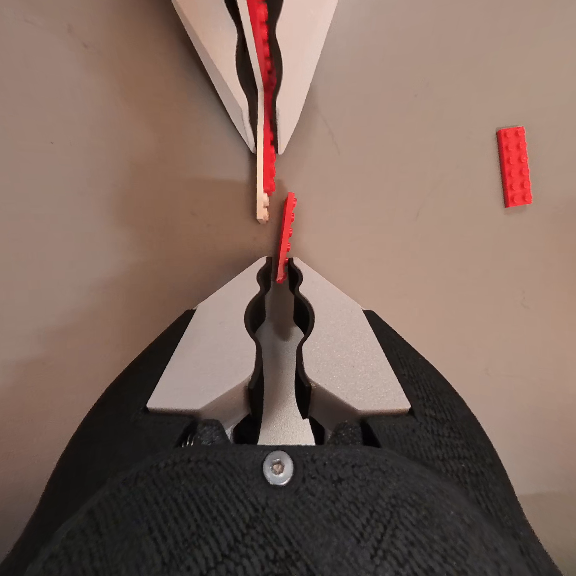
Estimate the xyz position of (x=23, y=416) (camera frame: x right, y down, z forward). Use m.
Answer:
(-0.143, 0.070, 0.141)

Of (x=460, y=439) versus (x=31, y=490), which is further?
(x=31, y=490)

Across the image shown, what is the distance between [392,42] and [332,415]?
20.6cm

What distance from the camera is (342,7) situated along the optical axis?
5.99 inches

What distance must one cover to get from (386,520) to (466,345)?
0.166 metres

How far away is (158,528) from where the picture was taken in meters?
0.043

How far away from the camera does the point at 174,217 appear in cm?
14.7

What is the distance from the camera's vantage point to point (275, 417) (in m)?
0.162

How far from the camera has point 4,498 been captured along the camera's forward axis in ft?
0.467

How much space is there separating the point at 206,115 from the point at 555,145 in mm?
222

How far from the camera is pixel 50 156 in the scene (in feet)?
0.445

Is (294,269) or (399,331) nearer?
(294,269)

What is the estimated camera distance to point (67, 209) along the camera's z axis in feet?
0.454

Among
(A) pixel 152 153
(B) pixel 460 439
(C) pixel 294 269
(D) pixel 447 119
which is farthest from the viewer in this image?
(D) pixel 447 119

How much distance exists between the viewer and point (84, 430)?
5.9 centimetres

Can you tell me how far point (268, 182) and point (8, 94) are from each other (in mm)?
140

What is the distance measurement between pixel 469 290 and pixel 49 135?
0.259 meters

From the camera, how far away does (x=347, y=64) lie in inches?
6.09

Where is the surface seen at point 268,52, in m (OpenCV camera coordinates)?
(-0.009, -0.102, 0.113)

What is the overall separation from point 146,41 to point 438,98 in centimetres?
17.1

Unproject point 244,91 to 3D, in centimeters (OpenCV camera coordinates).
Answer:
(-2.0, -8.9, 11.9)

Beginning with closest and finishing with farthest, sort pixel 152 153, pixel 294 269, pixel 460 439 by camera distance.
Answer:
1. pixel 460 439
2. pixel 294 269
3. pixel 152 153
